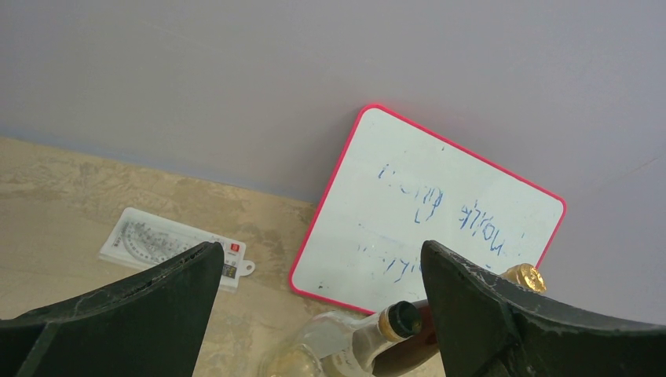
Quick check: how far is the whiteboard at x=440, y=213 from point x=537, y=210, in mm? -> Roughly 186mm.
How far does the camera sit from the whiteboard at x=440, y=213, in mm? -> Depth: 531mm.
Estimate the distance between the camera and point x=270, y=67. (Unit: mm) -> 419mm.
how far away is point x=481, y=162 from the camera in this shot
(Unit: mm) -> Point x=481, y=162 sits about 531mm away.
Is point x=537, y=210 farther from the camera than point x=8, y=119, or is it the other way around? -> I think point x=537, y=210.
At what distance from the camera does point x=294, y=358 appear, in mm? -> Depth: 403mm.
What distance is point x=125, y=141 from the camera at, in mm? -> That's 484mm.
distance camera point x=215, y=215
(Unit: mm) -> Close to 529mm.
